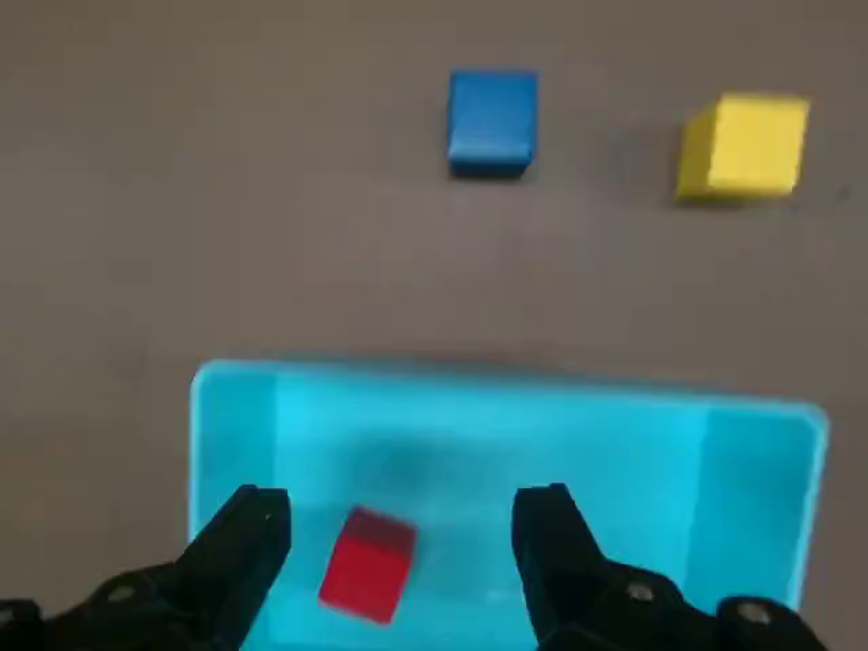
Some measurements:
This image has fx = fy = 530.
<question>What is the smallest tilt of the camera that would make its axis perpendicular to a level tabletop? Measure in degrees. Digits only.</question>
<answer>6</answer>
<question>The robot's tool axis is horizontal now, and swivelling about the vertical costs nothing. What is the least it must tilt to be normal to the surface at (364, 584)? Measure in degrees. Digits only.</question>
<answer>89</answer>
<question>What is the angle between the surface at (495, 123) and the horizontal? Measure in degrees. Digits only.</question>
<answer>2</answer>
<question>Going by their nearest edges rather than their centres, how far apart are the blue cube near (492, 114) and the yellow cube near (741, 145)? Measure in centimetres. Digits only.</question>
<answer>9.9</answer>
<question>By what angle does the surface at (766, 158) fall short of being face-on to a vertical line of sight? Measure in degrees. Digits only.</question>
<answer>1</answer>
